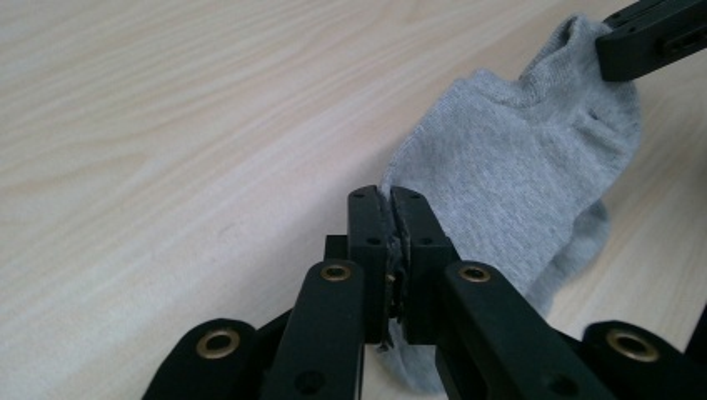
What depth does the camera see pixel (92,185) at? Roughly 168 millimeters from the viewpoint.
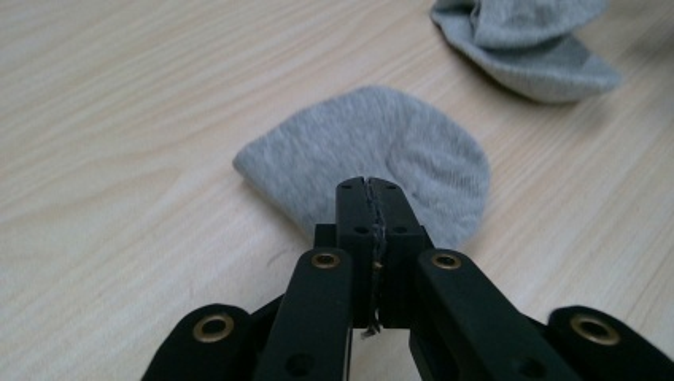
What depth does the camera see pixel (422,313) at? Roughly 72 millimeters from the viewpoint.
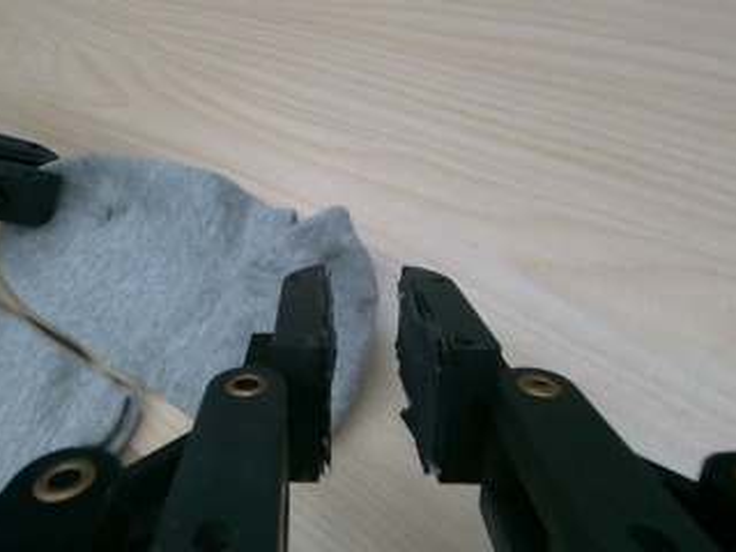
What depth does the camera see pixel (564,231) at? Roughly 177 millimeters from the viewpoint.
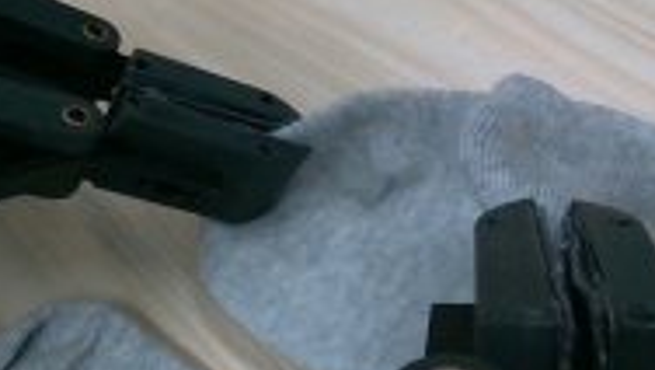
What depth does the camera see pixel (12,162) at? Roughly 156 millimeters from the viewpoint.
